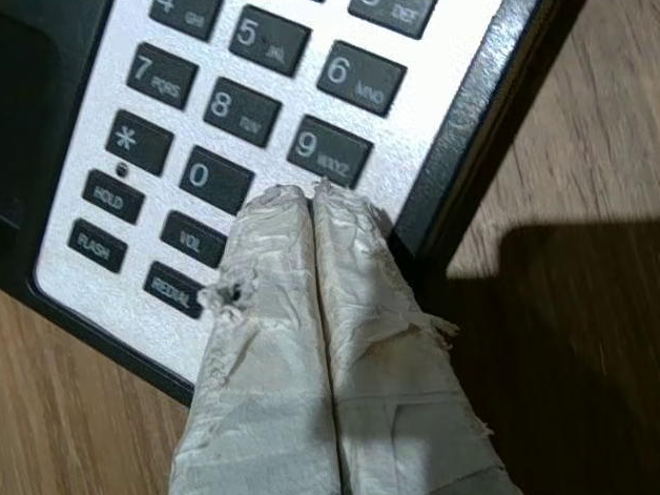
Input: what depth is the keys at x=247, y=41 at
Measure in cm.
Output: The keys at x=247, y=41 sits about 13.4 cm away.
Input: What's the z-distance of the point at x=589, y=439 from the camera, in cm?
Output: Roughly 15.6 cm from the viewpoint.
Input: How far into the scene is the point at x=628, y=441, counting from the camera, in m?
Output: 0.154 m.
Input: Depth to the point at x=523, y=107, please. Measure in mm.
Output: The camera is 157 mm from the point at x=523, y=107.
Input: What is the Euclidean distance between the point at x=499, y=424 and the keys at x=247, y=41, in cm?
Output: The distance is about 10.1 cm.
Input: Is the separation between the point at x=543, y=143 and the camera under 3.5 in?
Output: No.
